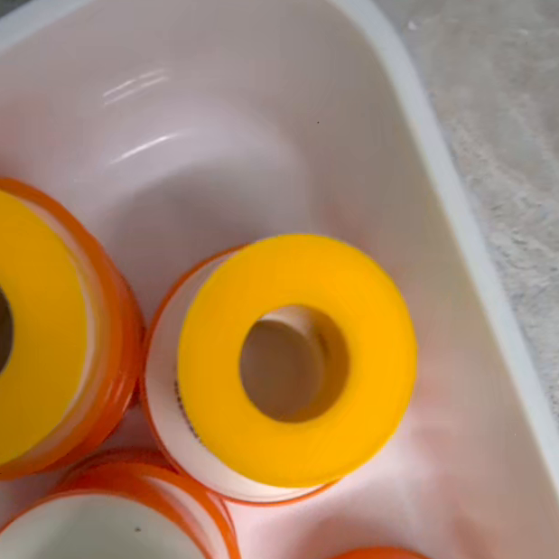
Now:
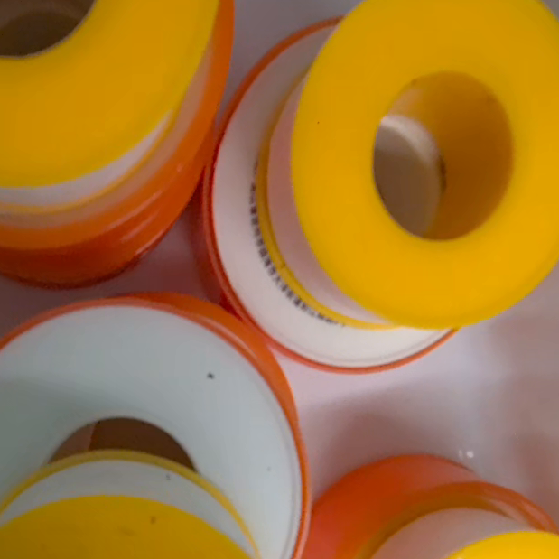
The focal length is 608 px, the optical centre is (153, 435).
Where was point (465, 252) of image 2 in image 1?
[325, 425]
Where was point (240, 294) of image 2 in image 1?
[177, 458]
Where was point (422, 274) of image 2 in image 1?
[292, 447]
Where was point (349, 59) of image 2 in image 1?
[210, 308]
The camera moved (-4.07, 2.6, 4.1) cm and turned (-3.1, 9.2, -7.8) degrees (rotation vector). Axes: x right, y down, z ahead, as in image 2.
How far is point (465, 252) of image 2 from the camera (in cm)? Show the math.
Match in image 1: (325, 425)
Lens distortion: small, but non-square pixels can throw off triangulation
Depth ≈ 11.4 cm
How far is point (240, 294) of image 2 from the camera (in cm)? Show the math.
Match in image 1: (177, 458)
Lens distortion: small, but non-square pixels can throw off triangulation
Depth ≈ 13.4 cm
